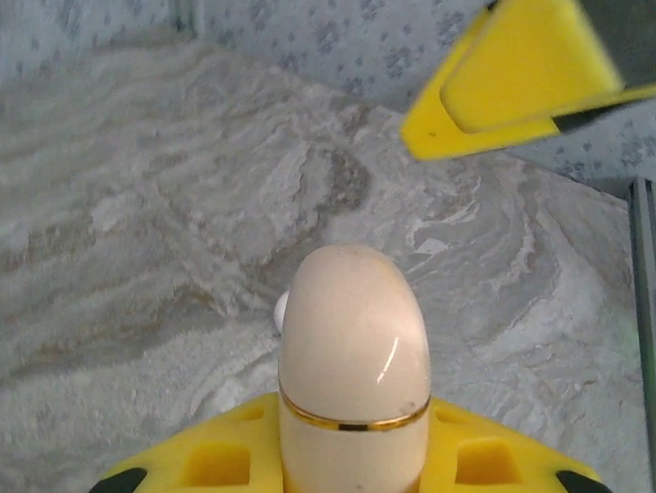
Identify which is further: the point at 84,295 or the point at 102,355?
the point at 84,295

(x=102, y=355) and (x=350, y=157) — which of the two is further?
(x=350, y=157)

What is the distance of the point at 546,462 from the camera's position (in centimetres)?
6.1

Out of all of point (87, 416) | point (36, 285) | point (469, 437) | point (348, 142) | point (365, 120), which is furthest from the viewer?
point (365, 120)

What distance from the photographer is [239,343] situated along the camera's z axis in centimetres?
32.7

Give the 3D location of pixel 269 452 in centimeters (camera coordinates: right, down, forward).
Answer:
(-0.9, 3.0, 6.5)

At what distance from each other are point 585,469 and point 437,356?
11.64 inches

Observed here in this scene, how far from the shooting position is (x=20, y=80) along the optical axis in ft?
1.715

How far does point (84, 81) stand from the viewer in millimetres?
541

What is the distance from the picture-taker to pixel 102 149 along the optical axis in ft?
1.504

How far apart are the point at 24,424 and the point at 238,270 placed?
6.84 inches

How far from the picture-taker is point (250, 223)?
415 mm

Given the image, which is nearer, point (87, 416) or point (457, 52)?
point (457, 52)

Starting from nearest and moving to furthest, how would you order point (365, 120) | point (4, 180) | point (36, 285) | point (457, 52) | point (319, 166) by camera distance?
point (457, 52), point (36, 285), point (4, 180), point (319, 166), point (365, 120)

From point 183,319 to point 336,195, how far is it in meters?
0.205

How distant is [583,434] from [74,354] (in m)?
0.362

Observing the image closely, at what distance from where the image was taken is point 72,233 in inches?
14.75

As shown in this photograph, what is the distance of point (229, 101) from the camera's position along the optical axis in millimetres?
561

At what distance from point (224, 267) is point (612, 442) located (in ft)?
1.064

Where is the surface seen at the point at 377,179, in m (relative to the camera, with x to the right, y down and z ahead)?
(0.055, -0.074, 0.496)

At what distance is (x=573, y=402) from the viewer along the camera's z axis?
334 millimetres

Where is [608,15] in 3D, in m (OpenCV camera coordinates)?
(0.062, -0.051, 0.098)

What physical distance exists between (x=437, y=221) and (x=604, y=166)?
322mm
